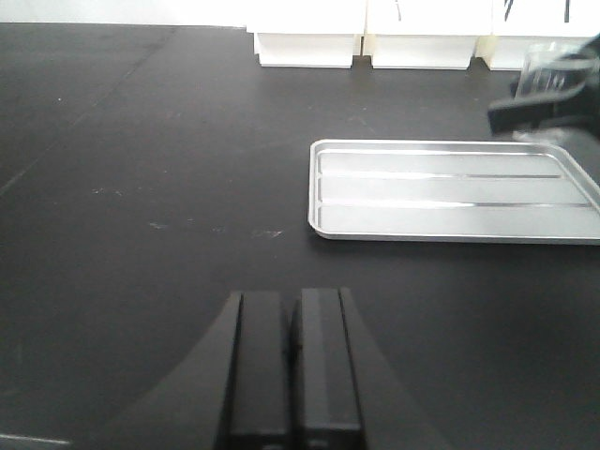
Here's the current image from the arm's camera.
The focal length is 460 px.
Does the gap between the lens and point (559, 307) exceed 20 inches?
a) Yes
b) No
b)
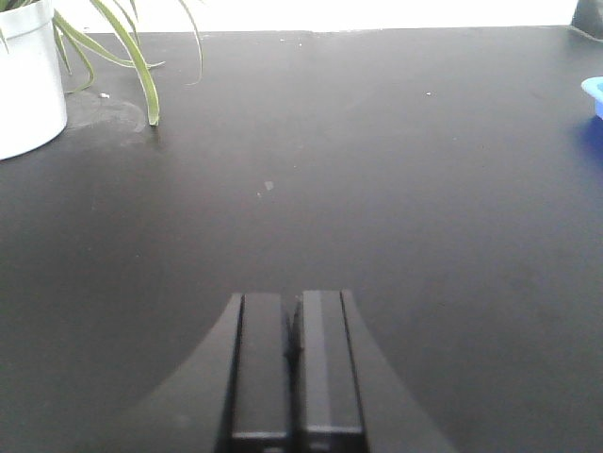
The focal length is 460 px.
Does the gap between the lens and point (37, 209) exceed 8 inches?
a) No
b) Yes
b)
